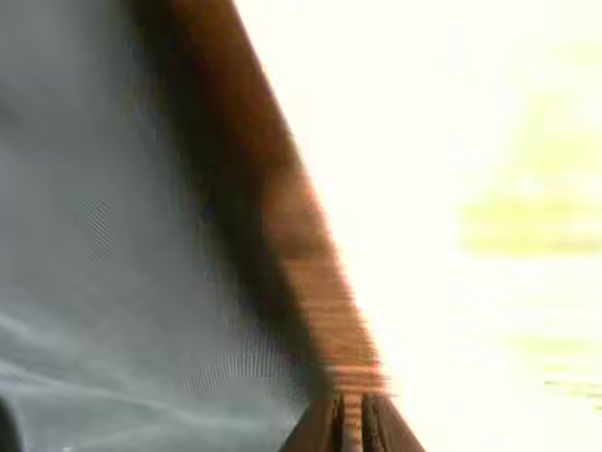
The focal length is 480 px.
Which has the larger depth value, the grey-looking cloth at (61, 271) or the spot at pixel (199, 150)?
The grey-looking cloth at (61, 271) is the farther one.
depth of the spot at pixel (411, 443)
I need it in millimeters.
Roughly 68 mm.
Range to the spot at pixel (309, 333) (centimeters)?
I'd estimate 13.1 cm.
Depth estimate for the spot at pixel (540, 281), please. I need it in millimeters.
The spot at pixel (540, 281) sits about 99 mm away.
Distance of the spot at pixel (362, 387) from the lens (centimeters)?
Its depth is about 13.2 cm.
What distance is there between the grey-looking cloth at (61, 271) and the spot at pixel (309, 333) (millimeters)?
roughly 88 mm
